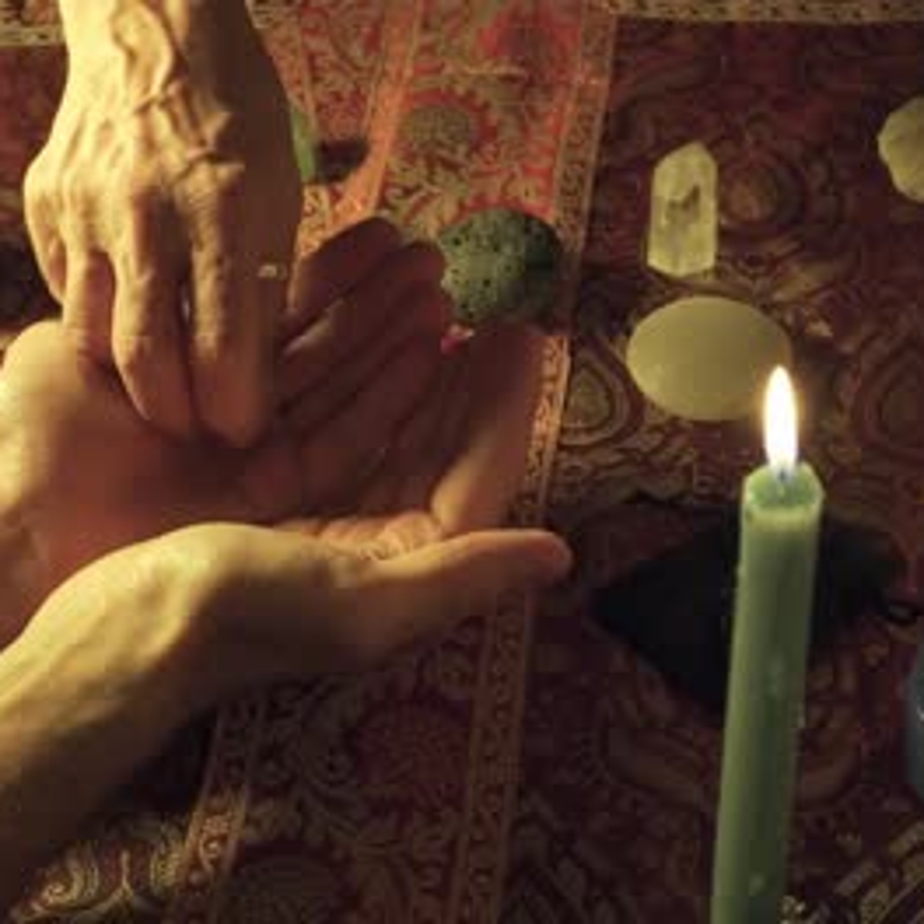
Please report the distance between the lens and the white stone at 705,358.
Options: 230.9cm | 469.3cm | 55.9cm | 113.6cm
113.6cm
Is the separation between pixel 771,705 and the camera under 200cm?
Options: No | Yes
Yes
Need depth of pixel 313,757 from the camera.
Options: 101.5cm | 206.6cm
101.5cm
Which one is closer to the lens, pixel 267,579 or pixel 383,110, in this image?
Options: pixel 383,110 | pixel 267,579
pixel 267,579
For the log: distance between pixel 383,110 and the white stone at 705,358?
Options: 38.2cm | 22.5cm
22.5cm
